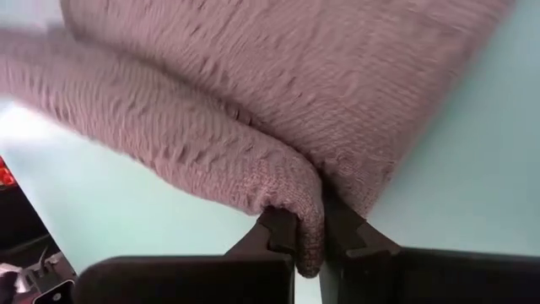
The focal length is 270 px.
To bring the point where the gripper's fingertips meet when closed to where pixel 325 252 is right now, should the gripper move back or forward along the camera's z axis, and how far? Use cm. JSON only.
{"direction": "back", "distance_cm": 2.9}

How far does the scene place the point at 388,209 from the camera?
0.136 metres

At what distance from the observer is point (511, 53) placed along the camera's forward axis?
0.326ft

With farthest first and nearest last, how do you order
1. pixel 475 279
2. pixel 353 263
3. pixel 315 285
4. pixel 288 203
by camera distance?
1. pixel 315 285
2. pixel 288 203
3. pixel 353 263
4. pixel 475 279

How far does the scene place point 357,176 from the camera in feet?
0.368

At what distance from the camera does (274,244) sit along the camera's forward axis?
0.062 meters

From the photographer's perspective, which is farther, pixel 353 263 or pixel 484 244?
pixel 484 244

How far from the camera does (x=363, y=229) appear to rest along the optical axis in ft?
0.233

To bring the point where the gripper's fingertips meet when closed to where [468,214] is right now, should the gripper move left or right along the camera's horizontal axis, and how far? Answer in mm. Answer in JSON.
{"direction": "right", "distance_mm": 77}

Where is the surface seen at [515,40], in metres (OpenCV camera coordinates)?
(0.089, -0.040, 0.098)

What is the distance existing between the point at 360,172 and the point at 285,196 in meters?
0.038

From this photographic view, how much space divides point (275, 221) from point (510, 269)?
4.9cm

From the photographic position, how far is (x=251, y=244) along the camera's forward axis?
0.204 ft

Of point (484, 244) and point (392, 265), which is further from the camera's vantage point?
point (484, 244)

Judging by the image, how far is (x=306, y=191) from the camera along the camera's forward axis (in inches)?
3.71

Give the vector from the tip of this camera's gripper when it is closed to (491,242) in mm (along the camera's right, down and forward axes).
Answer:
(85, 20, 8)

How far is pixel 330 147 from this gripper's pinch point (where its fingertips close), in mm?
25

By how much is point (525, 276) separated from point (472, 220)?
0.102 m

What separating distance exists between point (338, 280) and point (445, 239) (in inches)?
3.40

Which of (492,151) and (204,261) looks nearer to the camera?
(204,261)

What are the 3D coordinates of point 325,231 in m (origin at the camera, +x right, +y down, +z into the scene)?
(0.016, 0.023, 0.079)

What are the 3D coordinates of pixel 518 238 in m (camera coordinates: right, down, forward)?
(0.103, 0.035, 0.112)

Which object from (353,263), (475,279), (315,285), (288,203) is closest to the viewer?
(475,279)

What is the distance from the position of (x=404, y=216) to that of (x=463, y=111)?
55mm

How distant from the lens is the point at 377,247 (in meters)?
0.062

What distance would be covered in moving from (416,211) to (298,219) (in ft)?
0.253

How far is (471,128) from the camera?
4.42 inches
